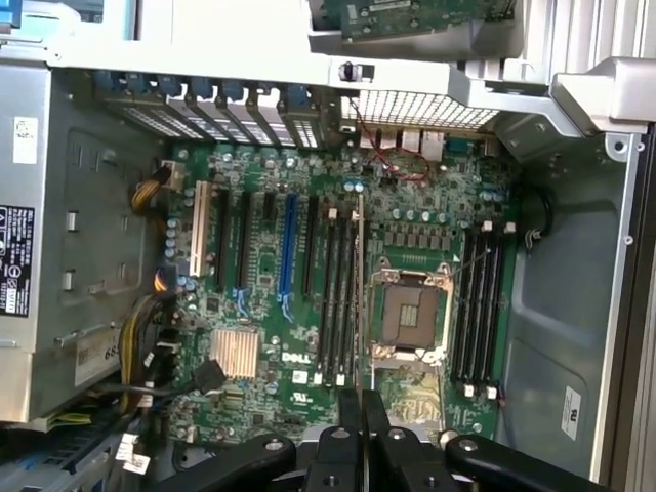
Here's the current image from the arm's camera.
[request] Estimate depth: the point at (121,399). Tell me briefly.
[reply] Roughly 30.7 cm.
[request] Is the point at (157,296) more remote from the camera than the point at (616,205)? Return a boolean.
[reply] true
[request] What's the camera's distance to the point at (305,34)? Tell me briefly.
[reply] Maybe 38.2 cm.
[request] Find out if the point at (82,349) is farther than 40 cm from the camera
Return a boolean.
[reply] false
[request] Straight-line distance, the point at (305,34) to the point at (121,399)? Tell me briefly.
[reply] Around 35.6 cm.
[request] Identify whichever of the point at (383,316) and the point at (178,92) lies farther from the camera. Tell me briefly.
[reply] Looks like the point at (383,316).
[request] How far is the point at (82,349) from the point at (157,296)? Tell me briefly.
[reply] Around 6.1 cm, point to point.
